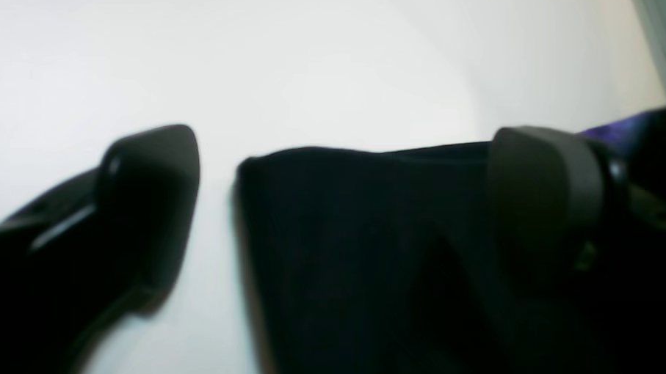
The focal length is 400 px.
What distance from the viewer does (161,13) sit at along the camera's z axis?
120mm

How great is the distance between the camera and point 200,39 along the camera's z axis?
12.4 cm

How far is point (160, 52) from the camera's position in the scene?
0.383 ft

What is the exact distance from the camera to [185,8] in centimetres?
12.4

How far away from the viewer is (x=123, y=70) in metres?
0.110

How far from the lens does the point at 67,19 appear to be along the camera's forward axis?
10.5cm

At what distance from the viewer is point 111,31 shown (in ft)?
0.364
